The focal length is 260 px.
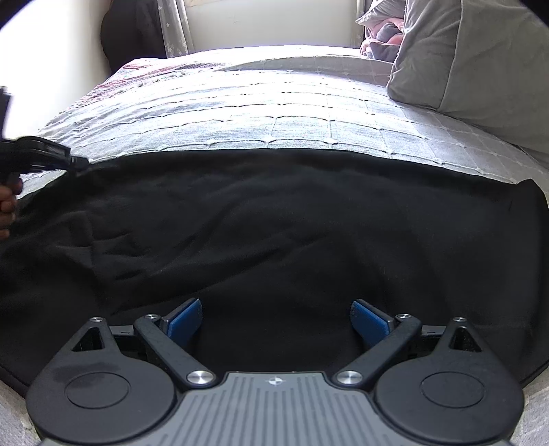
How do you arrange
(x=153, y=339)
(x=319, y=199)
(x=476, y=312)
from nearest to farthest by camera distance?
(x=153, y=339), (x=476, y=312), (x=319, y=199)

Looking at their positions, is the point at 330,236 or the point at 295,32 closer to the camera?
the point at 330,236

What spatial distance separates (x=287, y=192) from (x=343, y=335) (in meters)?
0.12

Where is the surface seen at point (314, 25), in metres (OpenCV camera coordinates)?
(0.310, -1.850, 1.577)

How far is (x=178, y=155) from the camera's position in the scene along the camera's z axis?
25.6cm

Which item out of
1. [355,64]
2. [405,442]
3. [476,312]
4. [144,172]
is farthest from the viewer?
[355,64]

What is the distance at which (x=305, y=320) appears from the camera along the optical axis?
0.15 m

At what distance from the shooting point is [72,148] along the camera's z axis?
13.87 inches

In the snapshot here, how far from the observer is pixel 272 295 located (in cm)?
15.8

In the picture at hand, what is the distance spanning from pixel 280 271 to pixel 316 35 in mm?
2351

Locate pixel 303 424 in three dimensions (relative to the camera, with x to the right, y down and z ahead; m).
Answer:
(0.005, 0.037, 0.041)

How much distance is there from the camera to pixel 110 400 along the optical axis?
40mm

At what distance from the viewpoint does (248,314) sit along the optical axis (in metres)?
0.15

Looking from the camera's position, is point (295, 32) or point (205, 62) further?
point (295, 32)

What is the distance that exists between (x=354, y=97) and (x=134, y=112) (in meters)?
0.45

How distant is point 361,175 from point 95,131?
510 millimetres

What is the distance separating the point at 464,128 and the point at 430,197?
297mm

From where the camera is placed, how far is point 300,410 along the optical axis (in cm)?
4.5

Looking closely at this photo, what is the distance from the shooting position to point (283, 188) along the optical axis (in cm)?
21.5

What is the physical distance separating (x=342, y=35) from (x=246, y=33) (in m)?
0.83

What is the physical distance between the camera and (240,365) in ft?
0.44

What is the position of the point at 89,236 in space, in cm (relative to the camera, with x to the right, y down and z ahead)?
(-17.9, -0.4, 19.3)
